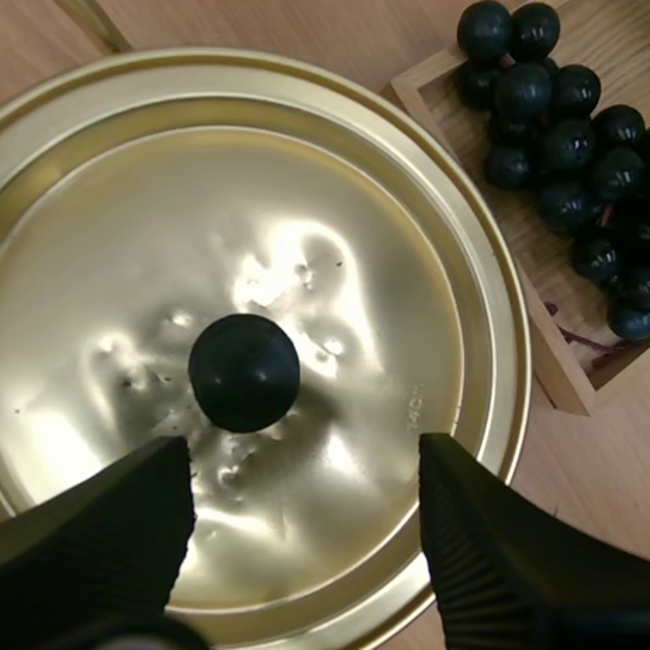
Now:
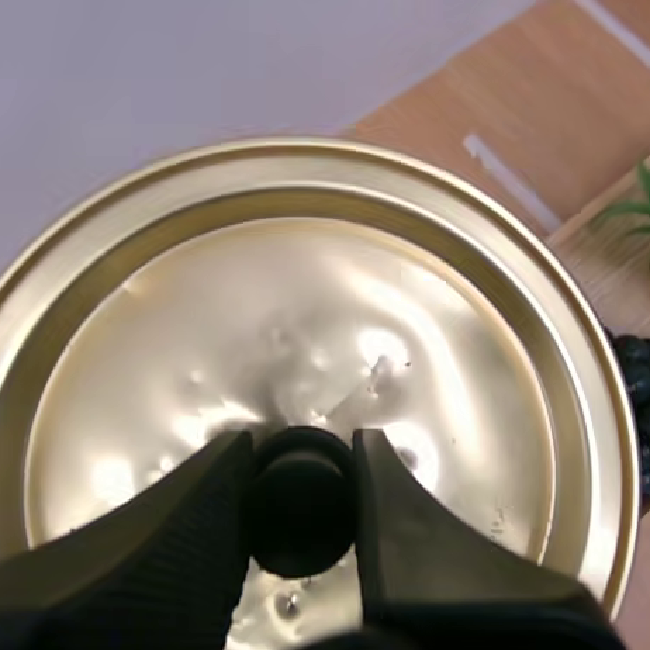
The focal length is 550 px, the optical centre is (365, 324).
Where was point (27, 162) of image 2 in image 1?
out of view
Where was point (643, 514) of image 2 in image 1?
[625, 366]
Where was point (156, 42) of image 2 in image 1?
out of view
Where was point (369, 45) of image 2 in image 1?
out of view
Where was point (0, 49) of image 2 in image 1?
out of view
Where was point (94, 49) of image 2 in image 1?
out of view
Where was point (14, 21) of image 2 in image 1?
out of view
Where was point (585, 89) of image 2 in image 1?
out of view
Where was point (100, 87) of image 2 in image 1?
out of view
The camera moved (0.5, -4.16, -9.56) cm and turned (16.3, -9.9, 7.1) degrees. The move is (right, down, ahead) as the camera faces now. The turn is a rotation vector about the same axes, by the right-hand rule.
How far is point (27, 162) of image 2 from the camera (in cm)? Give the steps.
Same point in image 1: out of view, so can't triangulate
Depth: about 35.5 cm
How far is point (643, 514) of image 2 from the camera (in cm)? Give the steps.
Same point in image 1: (625, 366)
Lens distortion: small
Corrected for the turn = (625, 366) rotated by (-16.3, 9.9, -7.1) degrees = (789, 500)
Disparity in x = 789 - 643 = 146 px
Pixels from centre = 789 - 365 = 424 px
Depth = (focal length * move right - pixels from centre * move ahead) / disparity = (550 * 0.5 - 424 * (-9.56)) / 146 = (275 - (-4053.44)) / 146 = 4328.44 / 146 = 29.6 cm
